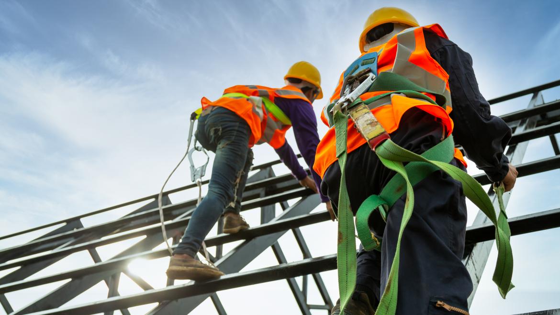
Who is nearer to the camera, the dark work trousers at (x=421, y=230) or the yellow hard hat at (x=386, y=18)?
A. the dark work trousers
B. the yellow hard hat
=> A. the dark work trousers
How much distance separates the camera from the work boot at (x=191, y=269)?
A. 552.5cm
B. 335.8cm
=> B. 335.8cm
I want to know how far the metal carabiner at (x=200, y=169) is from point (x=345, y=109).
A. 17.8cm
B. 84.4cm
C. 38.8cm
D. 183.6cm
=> D. 183.6cm
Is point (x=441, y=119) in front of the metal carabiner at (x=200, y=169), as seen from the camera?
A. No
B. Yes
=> B. Yes
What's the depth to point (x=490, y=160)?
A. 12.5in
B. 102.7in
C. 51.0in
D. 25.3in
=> B. 102.7in
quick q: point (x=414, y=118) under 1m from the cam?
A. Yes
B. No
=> B. No
